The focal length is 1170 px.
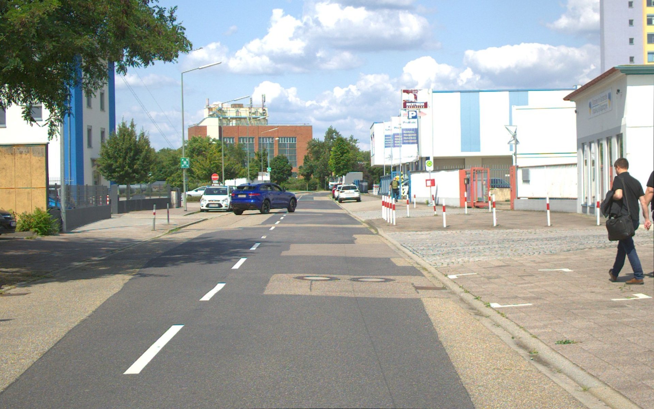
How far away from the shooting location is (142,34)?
2146cm

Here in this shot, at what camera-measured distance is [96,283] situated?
20.1 meters

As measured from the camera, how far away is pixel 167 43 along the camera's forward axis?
2197cm

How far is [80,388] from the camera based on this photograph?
8890mm

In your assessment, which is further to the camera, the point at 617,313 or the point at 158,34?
the point at 158,34

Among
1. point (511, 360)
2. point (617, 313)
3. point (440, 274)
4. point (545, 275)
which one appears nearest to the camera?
point (511, 360)

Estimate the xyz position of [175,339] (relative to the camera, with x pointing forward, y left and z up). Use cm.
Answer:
(1166, 149, -138)

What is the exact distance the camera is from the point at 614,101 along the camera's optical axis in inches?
1503

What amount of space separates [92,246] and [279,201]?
99.5 ft

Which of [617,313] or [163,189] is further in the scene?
[163,189]

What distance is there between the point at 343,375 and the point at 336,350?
1.43m

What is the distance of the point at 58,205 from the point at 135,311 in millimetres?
22643

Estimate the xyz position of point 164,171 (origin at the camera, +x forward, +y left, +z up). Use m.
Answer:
(78.05, 10.75, 1.93)

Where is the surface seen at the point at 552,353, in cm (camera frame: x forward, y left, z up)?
(1110, -217, -145)

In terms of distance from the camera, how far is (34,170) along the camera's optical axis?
1437 inches

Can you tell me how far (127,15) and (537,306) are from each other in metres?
9.66

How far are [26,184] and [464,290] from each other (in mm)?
21795

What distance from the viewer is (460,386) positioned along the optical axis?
8992 mm

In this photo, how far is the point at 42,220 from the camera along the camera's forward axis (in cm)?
3592

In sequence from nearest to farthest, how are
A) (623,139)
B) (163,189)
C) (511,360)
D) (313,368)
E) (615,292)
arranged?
(313,368) < (511,360) < (615,292) < (623,139) < (163,189)

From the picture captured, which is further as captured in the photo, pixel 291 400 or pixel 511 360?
pixel 511 360

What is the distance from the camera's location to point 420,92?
70.9 metres

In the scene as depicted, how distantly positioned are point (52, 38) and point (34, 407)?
43.6 feet
